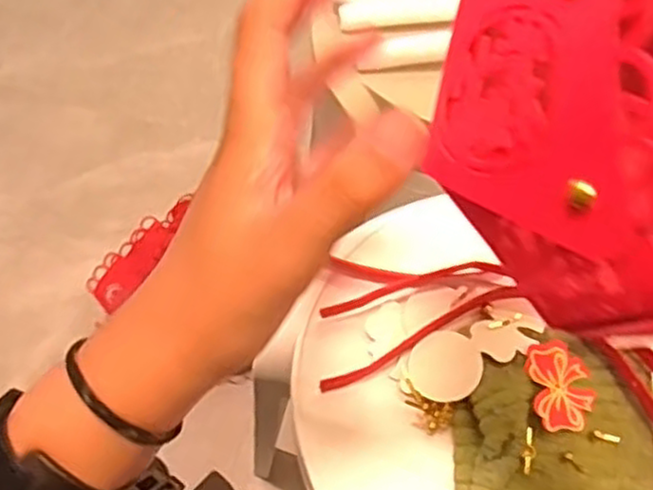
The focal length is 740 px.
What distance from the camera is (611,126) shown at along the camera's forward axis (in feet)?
0.586

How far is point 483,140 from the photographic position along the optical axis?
209mm

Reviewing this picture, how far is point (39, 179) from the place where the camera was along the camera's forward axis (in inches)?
37.87

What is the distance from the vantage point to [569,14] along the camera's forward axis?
0.620ft

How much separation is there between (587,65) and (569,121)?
14mm

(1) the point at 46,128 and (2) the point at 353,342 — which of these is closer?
(2) the point at 353,342

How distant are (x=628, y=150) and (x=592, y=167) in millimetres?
11

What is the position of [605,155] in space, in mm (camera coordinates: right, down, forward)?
(69, -22, 182)

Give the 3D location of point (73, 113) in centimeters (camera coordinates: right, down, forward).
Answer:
(-32.7, -17.0, 97.9)

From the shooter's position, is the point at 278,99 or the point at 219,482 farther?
the point at 219,482

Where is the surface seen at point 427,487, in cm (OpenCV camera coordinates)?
(5.6, 13.4, 40.8)

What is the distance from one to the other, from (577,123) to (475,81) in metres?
0.037

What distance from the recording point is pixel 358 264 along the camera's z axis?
1.505 ft

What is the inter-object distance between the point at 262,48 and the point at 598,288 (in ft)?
0.417

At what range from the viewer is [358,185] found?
20.3 centimetres

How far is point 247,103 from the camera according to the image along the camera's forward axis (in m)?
0.238

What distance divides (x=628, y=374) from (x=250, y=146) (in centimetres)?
28.4

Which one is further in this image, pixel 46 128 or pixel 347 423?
pixel 46 128

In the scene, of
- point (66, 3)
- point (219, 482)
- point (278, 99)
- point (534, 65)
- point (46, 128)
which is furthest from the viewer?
point (66, 3)

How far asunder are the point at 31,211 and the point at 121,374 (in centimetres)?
78.6

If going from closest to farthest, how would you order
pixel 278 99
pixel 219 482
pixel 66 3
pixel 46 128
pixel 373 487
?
pixel 278 99 < pixel 219 482 < pixel 373 487 < pixel 46 128 < pixel 66 3

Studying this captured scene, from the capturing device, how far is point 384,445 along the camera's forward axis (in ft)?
1.369

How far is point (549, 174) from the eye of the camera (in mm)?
195
